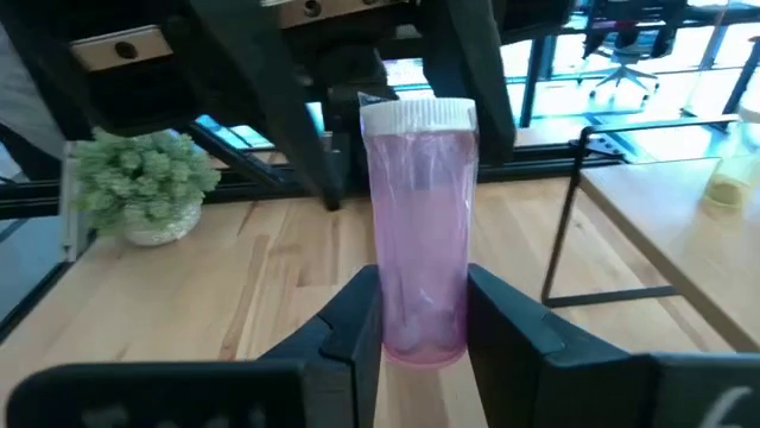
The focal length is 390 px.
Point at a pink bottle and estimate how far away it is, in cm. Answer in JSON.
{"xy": [420, 137], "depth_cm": 8.6}
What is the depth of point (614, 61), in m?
3.281
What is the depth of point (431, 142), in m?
0.087
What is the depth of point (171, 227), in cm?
44.1
